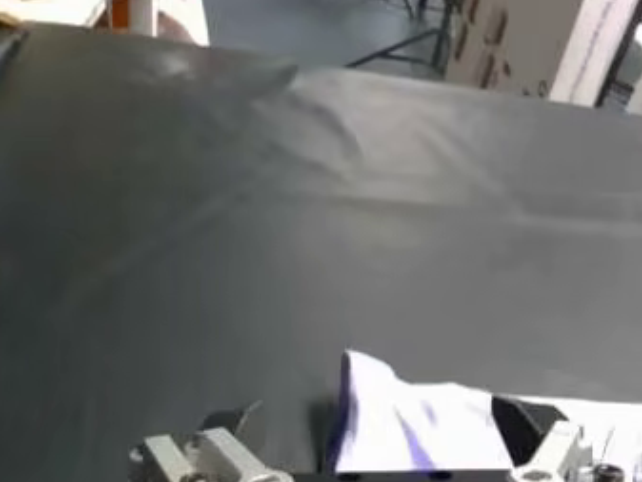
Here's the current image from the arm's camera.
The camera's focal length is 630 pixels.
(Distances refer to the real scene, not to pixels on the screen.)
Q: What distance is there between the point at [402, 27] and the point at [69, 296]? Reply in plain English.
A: The straight-line distance between the point at [402, 27] and the point at [69, 296] is 294.5 cm.
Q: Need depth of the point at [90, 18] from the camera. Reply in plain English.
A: The point at [90, 18] has a depth from the camera of 59.0 cm.
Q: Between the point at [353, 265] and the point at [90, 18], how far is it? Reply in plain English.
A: In the real scene, the point at [90, 18] and the point at [353, 265] are separated by 39.6 cm, point to point.
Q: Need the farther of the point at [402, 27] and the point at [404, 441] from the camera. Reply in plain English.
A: Of the pair the point at [402, 27] and the point at [404, 441], the one farther out is the point at [402, 27].
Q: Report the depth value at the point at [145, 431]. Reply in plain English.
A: Looking through the camera, the point at [145, 431] is about 25.3 cm away.
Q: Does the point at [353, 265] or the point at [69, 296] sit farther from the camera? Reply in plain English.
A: As for the point at [353, 265] and the point at [69, 296], the farther away is the point at [353, 265].
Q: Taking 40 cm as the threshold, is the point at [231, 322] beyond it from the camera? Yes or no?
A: no
